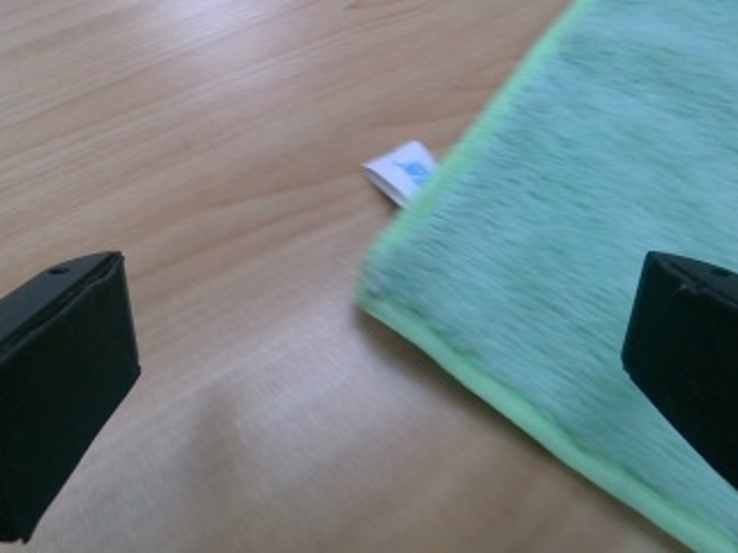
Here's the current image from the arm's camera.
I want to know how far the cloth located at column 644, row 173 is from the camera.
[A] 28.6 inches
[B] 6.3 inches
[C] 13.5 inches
B
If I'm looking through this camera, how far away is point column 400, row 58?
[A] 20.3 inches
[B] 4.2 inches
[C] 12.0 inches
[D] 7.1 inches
D
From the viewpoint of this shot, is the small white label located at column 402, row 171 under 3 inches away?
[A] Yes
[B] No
B
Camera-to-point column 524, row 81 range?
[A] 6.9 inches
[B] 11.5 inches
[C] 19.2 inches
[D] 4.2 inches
A
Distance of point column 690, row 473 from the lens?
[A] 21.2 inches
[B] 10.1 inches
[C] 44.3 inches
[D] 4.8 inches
D
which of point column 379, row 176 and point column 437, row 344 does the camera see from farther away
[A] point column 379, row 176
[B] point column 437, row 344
A
